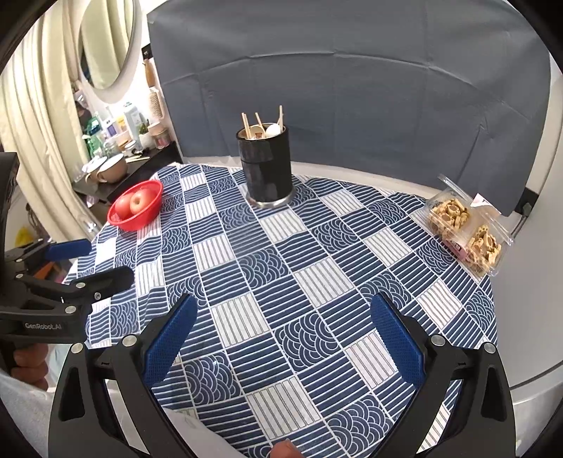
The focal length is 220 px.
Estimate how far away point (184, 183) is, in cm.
57.6
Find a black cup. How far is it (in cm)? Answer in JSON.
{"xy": [264, 158], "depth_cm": 39.1}
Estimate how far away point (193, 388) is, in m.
0.23
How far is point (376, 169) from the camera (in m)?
0.51
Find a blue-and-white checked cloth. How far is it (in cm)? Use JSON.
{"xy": [282, 355], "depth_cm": 26.1}
